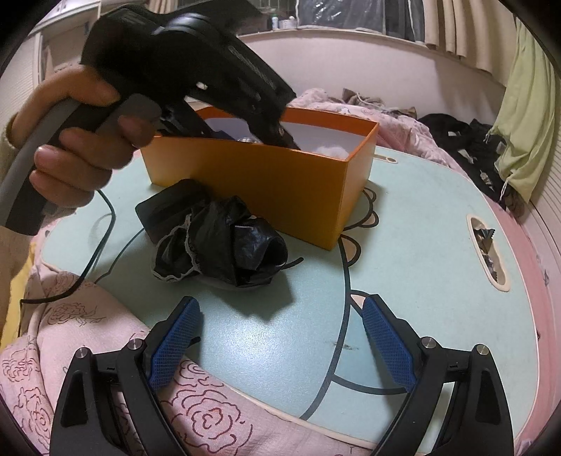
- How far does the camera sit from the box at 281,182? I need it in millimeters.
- About 129 millimeters
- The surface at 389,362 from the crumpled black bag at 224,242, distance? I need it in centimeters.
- About 9.1 centimeters
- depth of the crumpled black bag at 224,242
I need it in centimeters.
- About 10.0 centimeters
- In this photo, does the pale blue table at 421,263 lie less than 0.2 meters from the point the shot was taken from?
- Yes
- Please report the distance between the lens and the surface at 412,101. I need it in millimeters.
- About 885 millimeters
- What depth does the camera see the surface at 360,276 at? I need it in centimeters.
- About 12.7 centimeters
